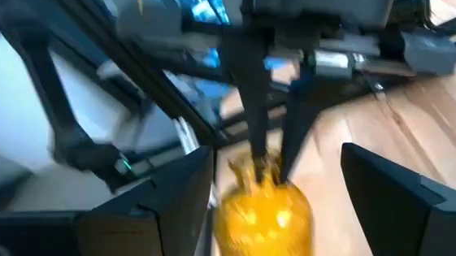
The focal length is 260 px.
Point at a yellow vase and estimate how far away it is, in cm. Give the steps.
Position in the image: (262, 227)
Opposite edges: (219, 205), (309, 205)
Span in pixels = 309 - 219 = 90 px
Physical span ≈ 5.6 cm
Depth = focal length · physical span / span in pixels = 260 · 5.6 / 90 = 16.2 cm
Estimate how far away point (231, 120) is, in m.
0.54
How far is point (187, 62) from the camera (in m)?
0.39
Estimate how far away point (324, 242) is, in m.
0.32
